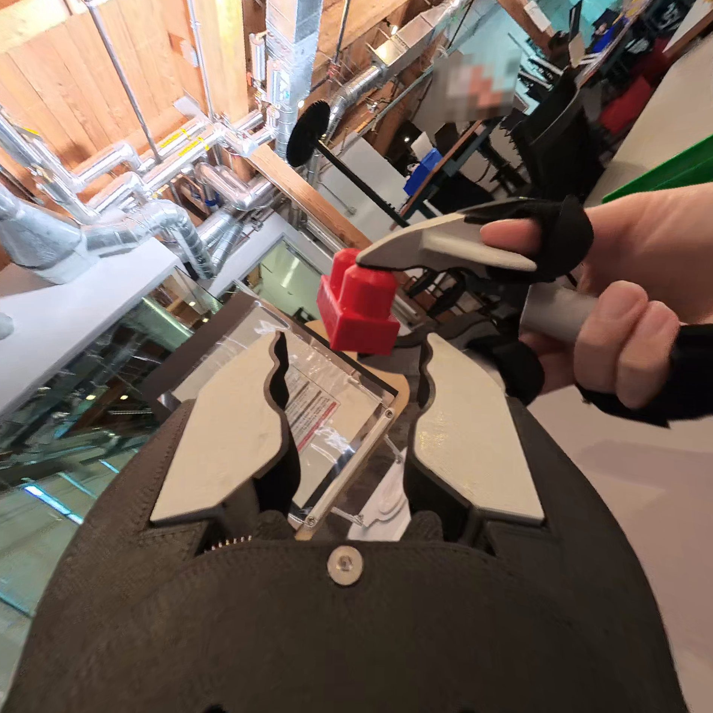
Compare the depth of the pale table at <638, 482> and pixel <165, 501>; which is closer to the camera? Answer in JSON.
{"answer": "pixel <165, 501>"}
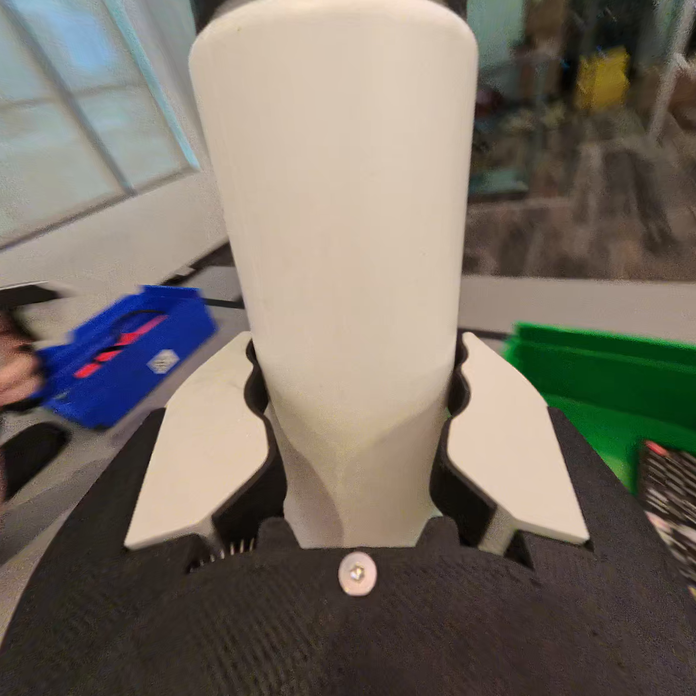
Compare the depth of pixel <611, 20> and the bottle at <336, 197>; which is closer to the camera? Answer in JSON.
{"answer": "bottle at <336, 197>"}
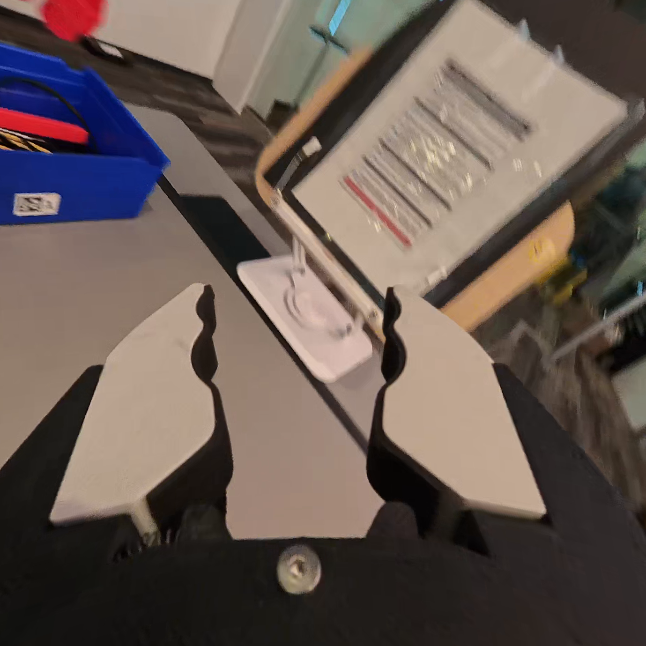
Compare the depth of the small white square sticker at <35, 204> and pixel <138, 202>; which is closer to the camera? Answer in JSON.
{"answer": "small white square sticker at <35, 204>"}
